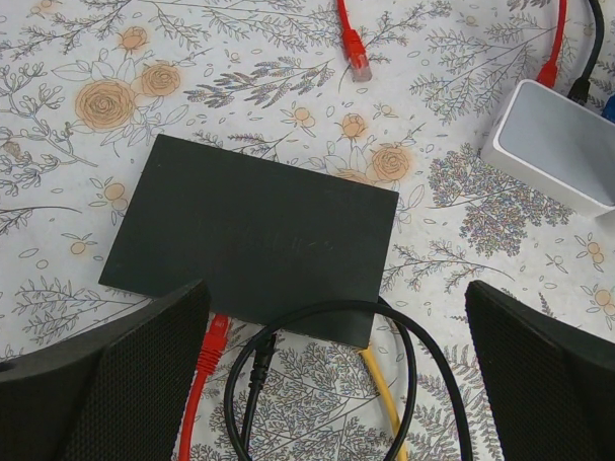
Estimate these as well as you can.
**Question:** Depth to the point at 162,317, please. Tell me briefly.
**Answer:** The scene depth at the point at 162,317 is 0.113 m.

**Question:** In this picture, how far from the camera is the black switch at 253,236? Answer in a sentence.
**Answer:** The range from the camera to the black switch at 253,236 is 0.266 m.

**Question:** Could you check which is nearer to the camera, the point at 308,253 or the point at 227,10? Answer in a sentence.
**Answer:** Between the point at 308,253 and the point at 227,10, the one that comes first in depth is the point at 308,253.

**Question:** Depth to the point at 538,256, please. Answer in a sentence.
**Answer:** Seen from the camera, the point at 538,256 lies at a depth of 0.302 m.

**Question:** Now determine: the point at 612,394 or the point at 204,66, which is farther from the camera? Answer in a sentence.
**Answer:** Out of the point at 612,394 and the point at 204,66, the one further from the camera is the point at 204,66.

